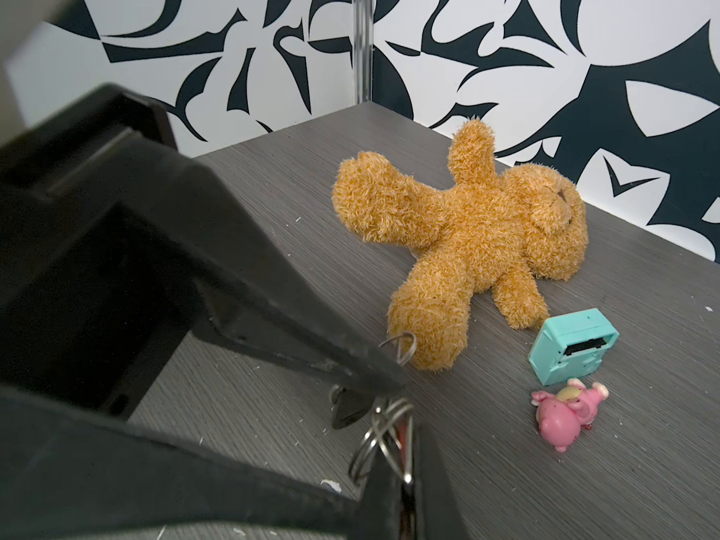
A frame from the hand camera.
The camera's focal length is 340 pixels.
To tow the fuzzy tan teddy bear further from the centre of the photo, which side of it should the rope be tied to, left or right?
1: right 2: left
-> 1
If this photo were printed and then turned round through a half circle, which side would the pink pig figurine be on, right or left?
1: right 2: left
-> 2
